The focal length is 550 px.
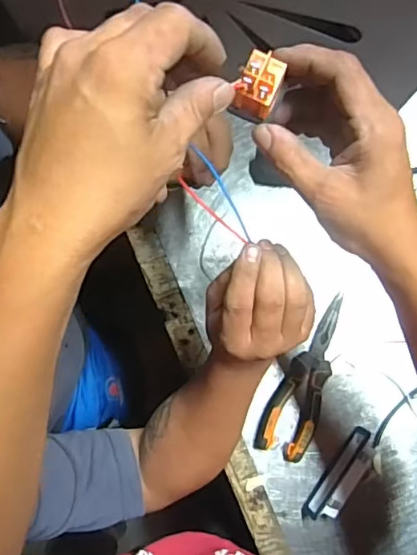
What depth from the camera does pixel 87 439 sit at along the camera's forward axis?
64.1 centimetres

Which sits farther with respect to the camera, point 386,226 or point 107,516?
point 107,516

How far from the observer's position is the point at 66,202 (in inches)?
10.93

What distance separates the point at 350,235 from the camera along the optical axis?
0.36 metres

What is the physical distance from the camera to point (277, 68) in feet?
1.14

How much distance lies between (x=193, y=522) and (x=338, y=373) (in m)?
0.90

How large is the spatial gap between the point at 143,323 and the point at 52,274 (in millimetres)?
724

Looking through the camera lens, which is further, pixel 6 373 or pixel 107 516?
pixel 107 516

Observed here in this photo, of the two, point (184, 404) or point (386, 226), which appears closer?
point (386, 226)

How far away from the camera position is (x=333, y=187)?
13.53 inches

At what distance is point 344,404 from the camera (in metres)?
0.64

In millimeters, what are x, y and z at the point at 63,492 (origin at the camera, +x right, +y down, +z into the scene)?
(-160, 242, 603)

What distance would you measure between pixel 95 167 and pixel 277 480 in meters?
0.48

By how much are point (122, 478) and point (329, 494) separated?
0.24 meters

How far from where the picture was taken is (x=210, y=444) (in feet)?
1.87

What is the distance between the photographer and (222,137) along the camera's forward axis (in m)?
0.47

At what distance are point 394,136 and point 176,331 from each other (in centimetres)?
38.6

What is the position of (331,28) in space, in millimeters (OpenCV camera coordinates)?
(104, -203, 481)

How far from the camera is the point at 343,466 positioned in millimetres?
622

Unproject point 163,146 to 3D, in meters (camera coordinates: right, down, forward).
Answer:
(-0.021, -0.064, 0.294)

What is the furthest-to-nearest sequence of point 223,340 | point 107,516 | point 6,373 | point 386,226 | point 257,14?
1. point 107,516
2. point 257,14
3. point 223,340
4. point 386,226
5. point 6,373

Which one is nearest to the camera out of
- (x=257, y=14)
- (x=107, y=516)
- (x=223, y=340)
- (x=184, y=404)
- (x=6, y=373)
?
(x=6, y=373)

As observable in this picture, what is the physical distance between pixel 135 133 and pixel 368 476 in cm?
53.0
